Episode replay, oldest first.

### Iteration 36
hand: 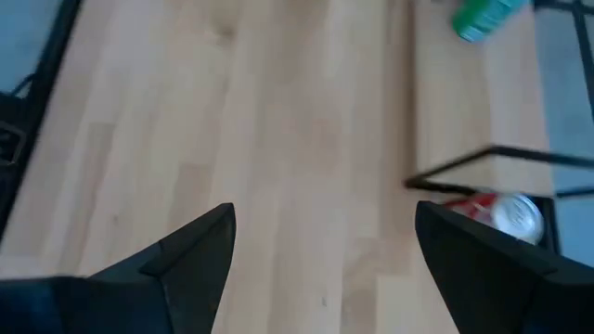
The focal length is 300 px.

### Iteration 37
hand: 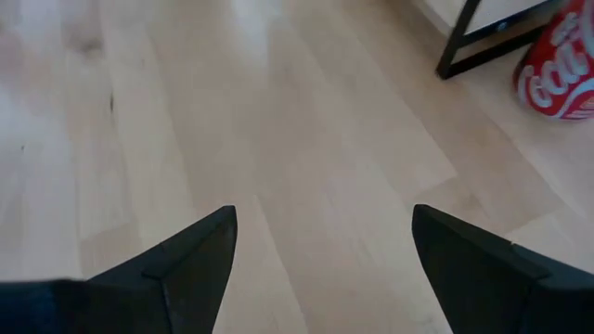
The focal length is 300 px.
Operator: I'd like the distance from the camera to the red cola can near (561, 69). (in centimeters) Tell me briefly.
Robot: I'd say 19.1 cm.
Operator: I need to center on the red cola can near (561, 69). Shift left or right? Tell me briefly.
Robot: The answer is right.
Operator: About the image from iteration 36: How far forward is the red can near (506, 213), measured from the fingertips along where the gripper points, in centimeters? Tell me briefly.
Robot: Something like 18.1 cm.
